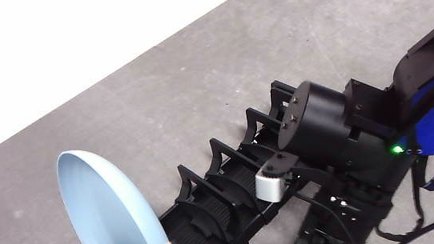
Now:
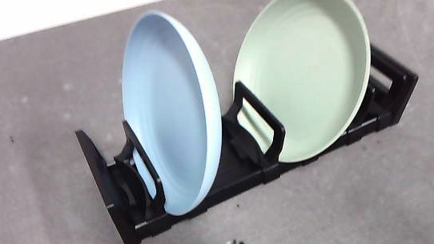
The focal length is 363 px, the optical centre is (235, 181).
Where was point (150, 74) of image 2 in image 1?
[90, 194]
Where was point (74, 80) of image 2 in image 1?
[22, 204]
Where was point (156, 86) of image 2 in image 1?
[100, 204]
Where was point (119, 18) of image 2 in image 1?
[50, 122]
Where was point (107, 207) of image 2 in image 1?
out of view
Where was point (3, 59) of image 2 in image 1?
out of view
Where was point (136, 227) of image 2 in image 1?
out of view
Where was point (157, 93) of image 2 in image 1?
[103, 209]
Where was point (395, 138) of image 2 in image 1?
hidden
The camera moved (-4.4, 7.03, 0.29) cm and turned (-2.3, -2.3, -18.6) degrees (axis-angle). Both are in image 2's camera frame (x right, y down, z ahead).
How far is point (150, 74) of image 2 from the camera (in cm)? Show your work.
Match in image 1: (90, 194)
Lens distortion: small
Corrected for the turn = (90, 194) rotated by (2.3, 2.3, 18.6) degrees = (112, 136)
Parallax in y = 136 - 74 = 62 px
Pixels from centre = 136 - 181 = -45 px
Depth = (focal length · move down - pixels from centre · move ahead) / parallax = (363 · 7.03 - (-45) · 0.29) / 62 = (2551.89 - (-13.05)) / 62 = 2564.94 / 62 = 41.4 cm
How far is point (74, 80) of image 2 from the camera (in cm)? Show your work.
Match in image 1: (22, 204)
Lens distortion: small
Corrected for the turn = (22, 204) rotated by (2.3, 2.3, 18.6) degrees = (47, 124)
Parallax in y = 124 - 80 = 44 px
Pixels from centre = 124 - 181 = -57 px
Depth = (focal length · move down - pixels from centre · move ahead) / parallax = (363 · 7.03 - (-57) · 0.29) / 44 = (2551.89 - (-16.53)) / 44 = 2568.42 / 44 = 58.4 cm
